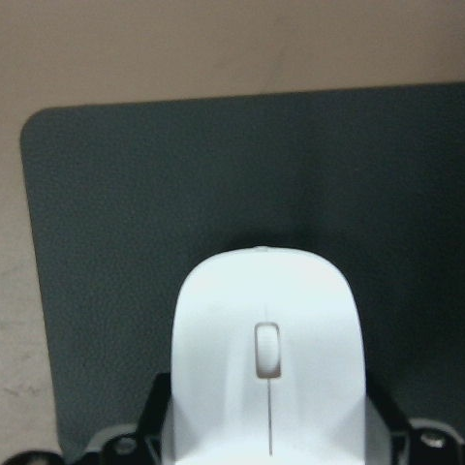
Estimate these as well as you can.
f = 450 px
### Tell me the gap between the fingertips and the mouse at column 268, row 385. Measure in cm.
2.9 centimeters

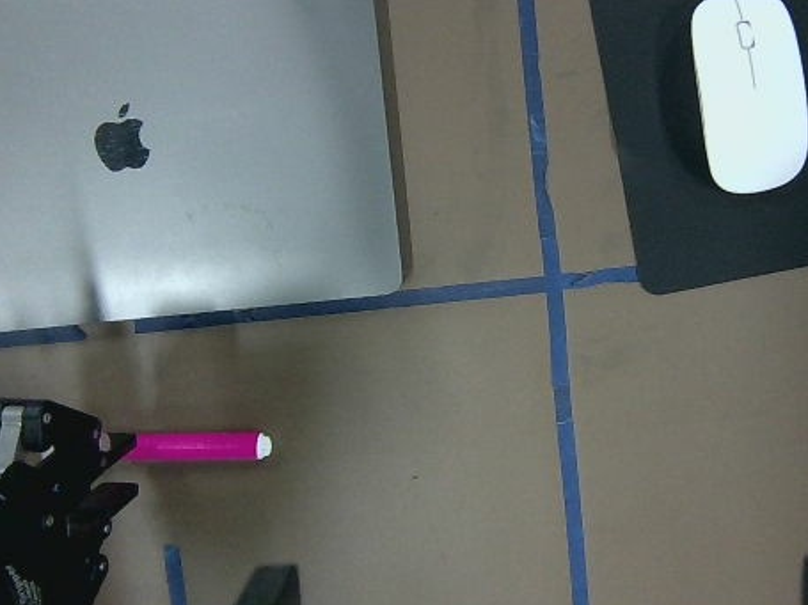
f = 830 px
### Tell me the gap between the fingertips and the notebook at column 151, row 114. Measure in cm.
40.9 centimeters

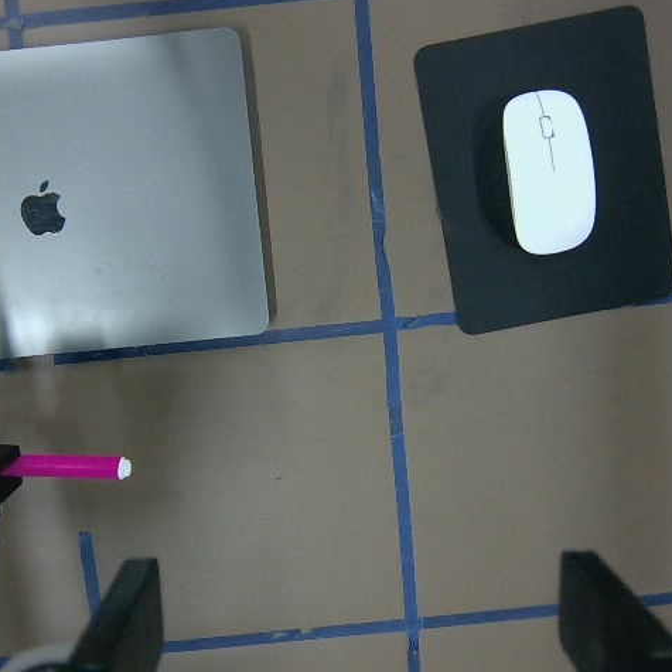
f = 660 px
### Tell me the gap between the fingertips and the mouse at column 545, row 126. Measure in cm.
38.5 centimeters

